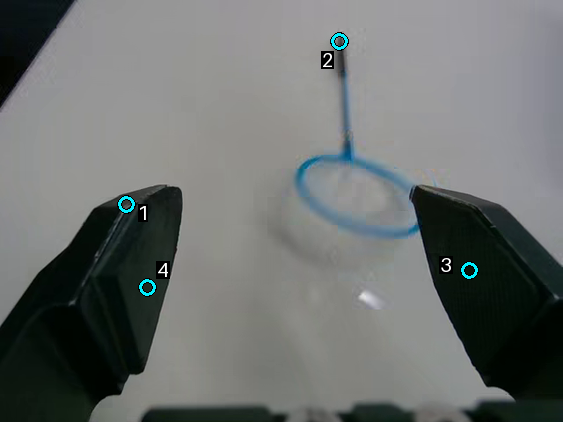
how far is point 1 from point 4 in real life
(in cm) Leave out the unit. 1.8
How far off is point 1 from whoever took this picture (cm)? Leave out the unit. 7.1
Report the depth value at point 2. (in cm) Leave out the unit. 24.7
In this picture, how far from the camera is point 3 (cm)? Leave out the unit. 7.1
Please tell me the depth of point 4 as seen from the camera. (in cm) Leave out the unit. 7.1
